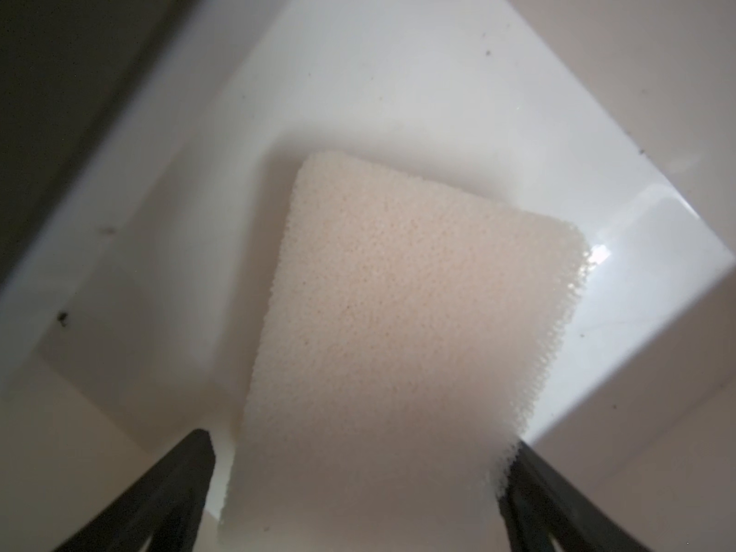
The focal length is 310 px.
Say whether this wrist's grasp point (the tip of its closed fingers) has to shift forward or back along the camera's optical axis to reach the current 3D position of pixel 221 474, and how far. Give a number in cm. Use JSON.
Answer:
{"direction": "forward", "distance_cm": 1.9}

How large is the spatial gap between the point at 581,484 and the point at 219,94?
0.171 metres

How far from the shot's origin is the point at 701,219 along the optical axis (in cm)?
9.7

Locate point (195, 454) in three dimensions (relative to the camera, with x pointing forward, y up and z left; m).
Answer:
(0.083, -0.045, 0.047)

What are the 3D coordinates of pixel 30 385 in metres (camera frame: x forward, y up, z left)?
(0.103, -0.036, 0.118)

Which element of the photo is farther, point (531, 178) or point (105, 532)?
point (531, 178)

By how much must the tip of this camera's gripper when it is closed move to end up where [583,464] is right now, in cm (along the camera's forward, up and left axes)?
(1.3, -1.0, -7.7)

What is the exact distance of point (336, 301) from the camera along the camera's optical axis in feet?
0.247

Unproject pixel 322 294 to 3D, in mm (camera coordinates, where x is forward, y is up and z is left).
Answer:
(75, -4, 11)

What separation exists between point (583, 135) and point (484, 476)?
0.308 ft

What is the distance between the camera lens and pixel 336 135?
0.096m

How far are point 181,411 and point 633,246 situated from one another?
16.1 centimetres

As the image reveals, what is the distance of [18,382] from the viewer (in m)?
0.101

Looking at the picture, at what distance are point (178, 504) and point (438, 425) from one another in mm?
68

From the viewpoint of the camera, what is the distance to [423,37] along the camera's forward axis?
0.299ft

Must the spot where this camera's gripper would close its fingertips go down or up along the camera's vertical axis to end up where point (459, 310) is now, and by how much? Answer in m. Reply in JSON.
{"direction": "up", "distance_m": 0.042}

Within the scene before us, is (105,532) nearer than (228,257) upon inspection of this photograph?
Yes

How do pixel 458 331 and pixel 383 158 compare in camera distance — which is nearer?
pixel 458 331

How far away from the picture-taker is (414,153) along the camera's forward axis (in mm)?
96

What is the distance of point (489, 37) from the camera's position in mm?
91

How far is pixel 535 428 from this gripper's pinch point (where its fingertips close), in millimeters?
62

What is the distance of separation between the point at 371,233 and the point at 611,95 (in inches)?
3.10

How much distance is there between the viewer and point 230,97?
0.096m

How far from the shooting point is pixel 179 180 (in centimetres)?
10.0
